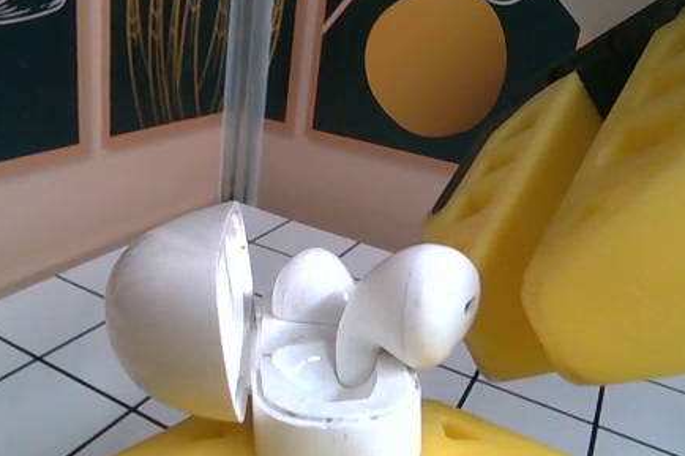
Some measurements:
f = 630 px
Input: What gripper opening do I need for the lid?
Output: Roughly 20 mm
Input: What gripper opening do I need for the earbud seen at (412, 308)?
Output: Roughly 19 mm
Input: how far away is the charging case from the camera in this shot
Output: Roughly 73 mm
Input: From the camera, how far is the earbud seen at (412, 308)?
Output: Roughly 75 mm
